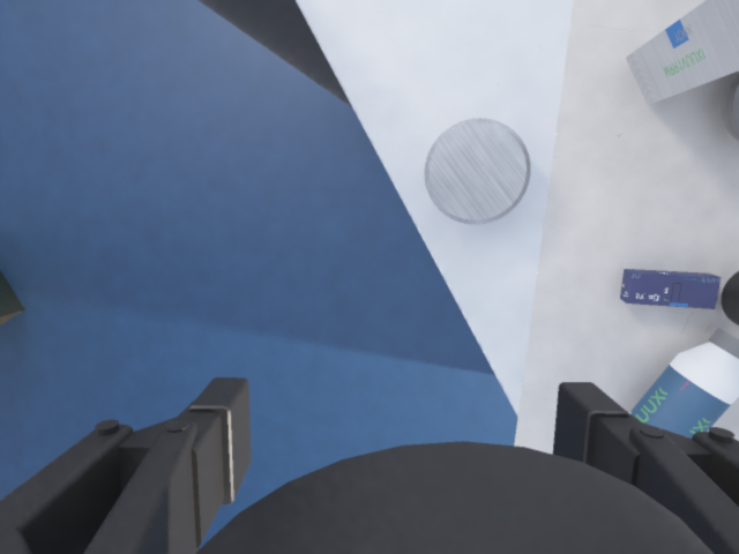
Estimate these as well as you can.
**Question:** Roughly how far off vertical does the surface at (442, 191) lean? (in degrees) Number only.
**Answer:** 90

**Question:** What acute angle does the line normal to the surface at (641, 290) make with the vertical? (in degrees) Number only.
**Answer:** 0

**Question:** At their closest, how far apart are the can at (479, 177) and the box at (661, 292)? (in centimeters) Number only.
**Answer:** 11

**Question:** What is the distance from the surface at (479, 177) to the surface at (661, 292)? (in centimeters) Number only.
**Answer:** 18

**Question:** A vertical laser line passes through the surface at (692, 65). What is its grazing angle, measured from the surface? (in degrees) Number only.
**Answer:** 0

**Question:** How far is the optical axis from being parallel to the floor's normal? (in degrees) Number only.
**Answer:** 15

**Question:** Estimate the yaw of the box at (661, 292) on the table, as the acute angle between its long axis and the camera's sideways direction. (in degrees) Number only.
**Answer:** 2

